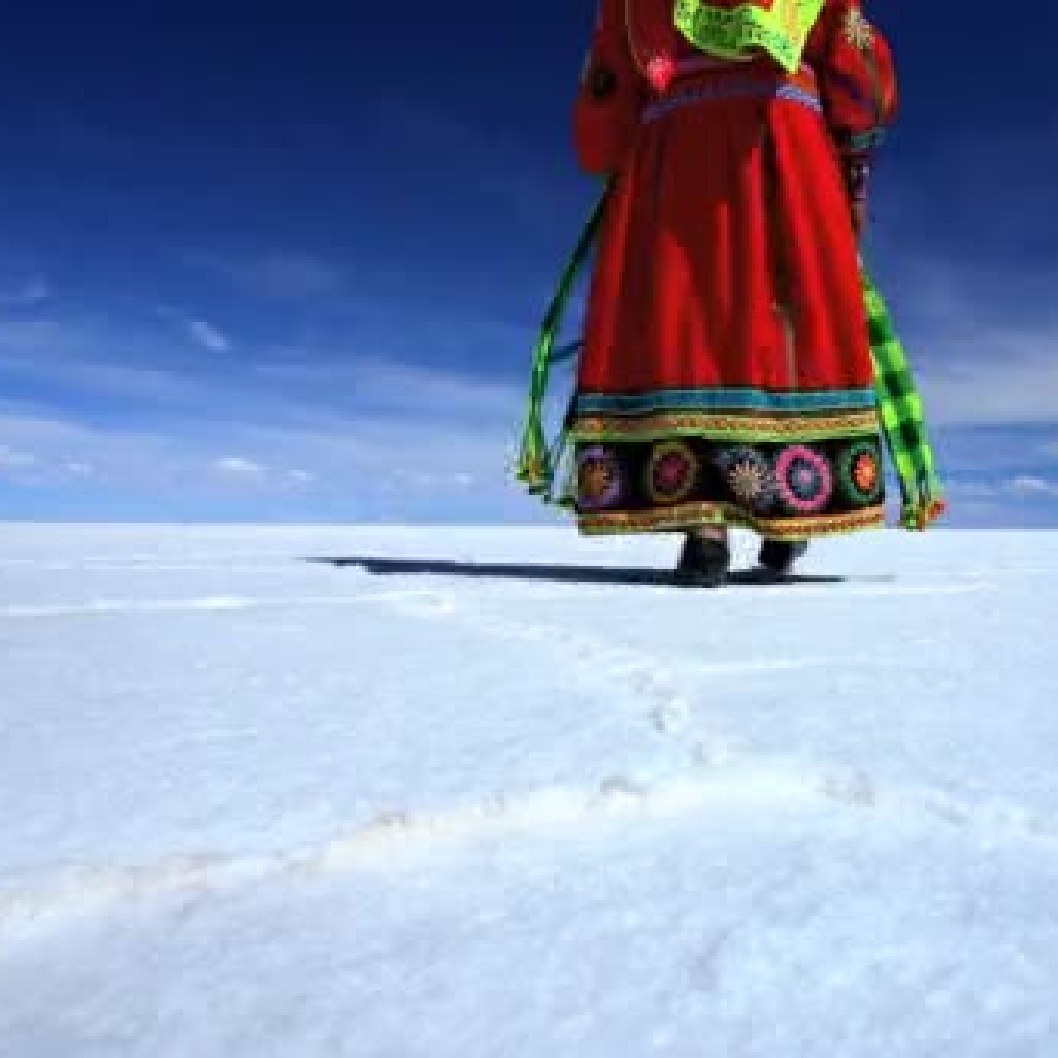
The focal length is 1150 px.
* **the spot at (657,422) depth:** 2.2 m
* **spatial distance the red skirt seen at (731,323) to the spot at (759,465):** 0.3 m
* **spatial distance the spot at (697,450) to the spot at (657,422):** 0.1 m
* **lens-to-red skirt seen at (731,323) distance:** 2.3 m
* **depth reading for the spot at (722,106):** 2.3 m
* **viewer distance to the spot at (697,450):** 2.2 m
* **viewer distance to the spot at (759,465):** 2.2 m
